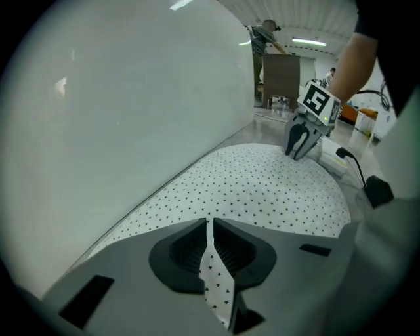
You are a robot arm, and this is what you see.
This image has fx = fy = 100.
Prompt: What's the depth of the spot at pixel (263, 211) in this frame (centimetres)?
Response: Close to 14.3 centimetres.

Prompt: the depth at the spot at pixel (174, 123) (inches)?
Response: About 7.5 inches.

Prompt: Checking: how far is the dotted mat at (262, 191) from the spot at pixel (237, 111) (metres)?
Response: It's about 0.369 metres.

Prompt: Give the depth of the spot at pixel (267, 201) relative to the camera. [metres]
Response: Its depth is about 0.155 metres.

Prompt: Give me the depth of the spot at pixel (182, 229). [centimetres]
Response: That's 7.5 centimetres.

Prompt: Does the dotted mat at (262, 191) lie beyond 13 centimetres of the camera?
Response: Yes

